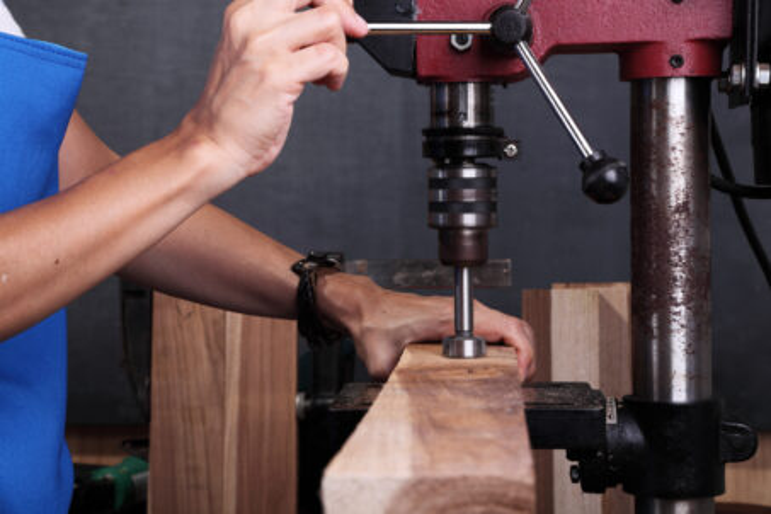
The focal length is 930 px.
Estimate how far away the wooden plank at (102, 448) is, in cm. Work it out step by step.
Edge pixels: (66, 439), (148, 439)
Actual size ~ 21.5 cm
Size in pixels = 148 - 66 = 82 px
Depth = focal length * actual size / size in pixels = 930 * 21.5 / 82 = 243.8 cm
